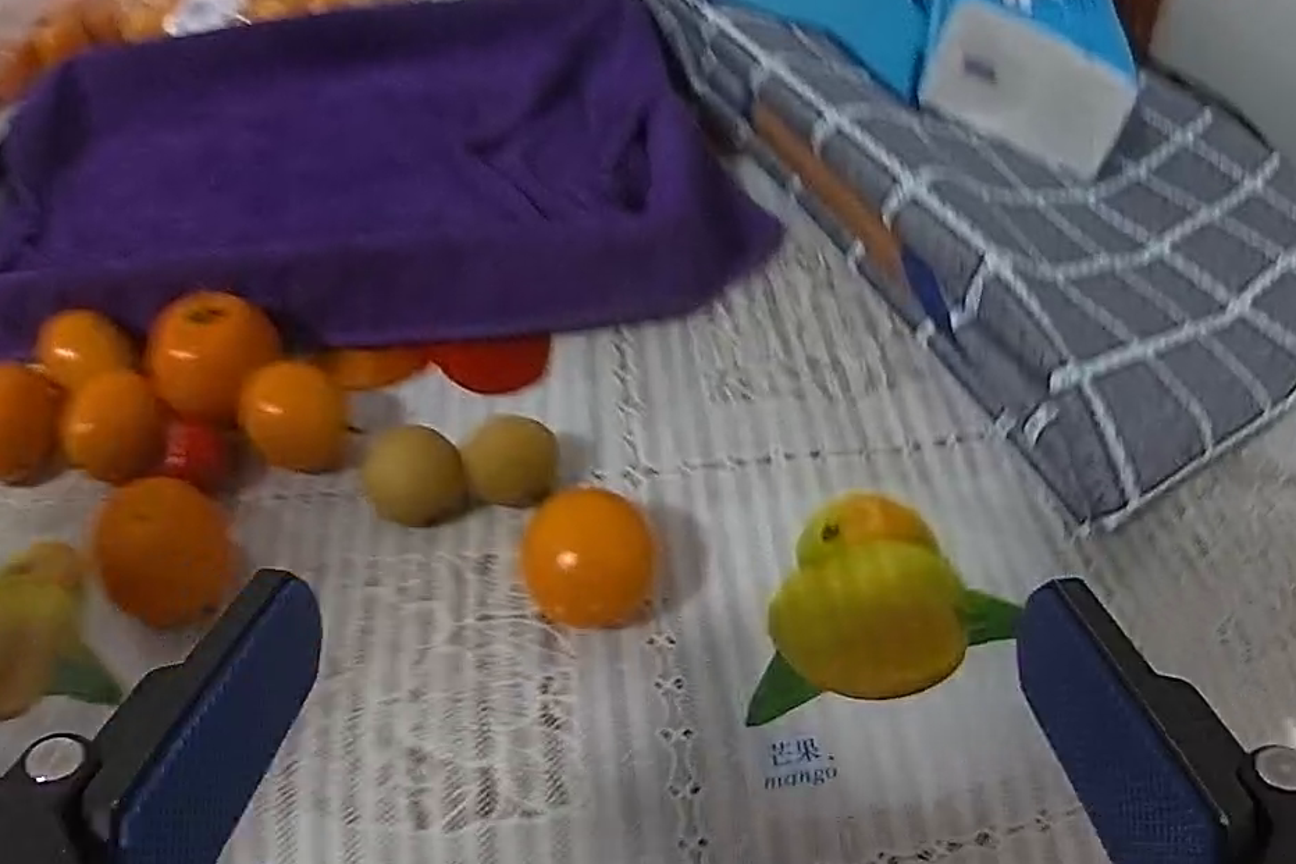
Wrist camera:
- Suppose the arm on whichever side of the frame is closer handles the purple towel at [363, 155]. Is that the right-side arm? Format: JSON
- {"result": "no"}
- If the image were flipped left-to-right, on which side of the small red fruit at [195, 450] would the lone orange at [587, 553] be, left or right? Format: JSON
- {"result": "left"}
